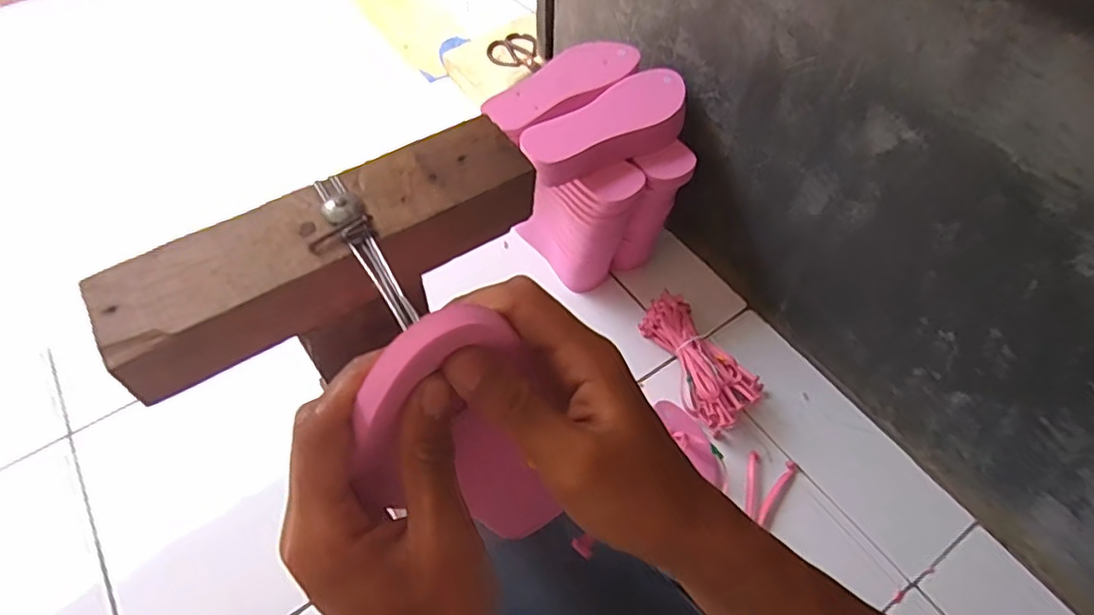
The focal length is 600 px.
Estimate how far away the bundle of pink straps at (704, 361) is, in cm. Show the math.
Edge pixels: (647, 310), (743, 411)
True size ≈ 20.1 cm
Size in the image = sqrt((743 - 647)^2 + (411 - 310)^2) = 139 px
Distance = focal length * true size / size in the image = 600 * 20.1 / 139 = 86.8 cm
